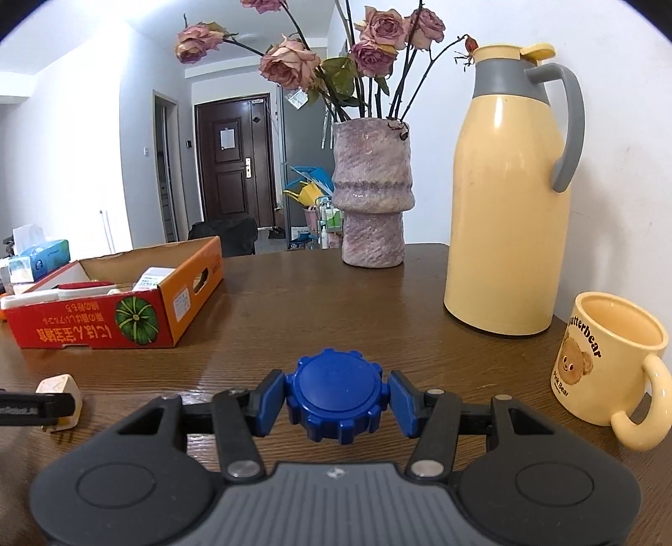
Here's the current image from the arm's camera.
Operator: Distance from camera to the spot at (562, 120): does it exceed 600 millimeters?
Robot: nope
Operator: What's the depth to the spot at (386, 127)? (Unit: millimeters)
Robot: 408 millimeters
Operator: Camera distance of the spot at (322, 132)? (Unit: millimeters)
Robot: 2696 millimeters
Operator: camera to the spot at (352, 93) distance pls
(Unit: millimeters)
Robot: 402 millimeters
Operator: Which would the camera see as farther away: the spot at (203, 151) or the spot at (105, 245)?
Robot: the spot at (203, 151)
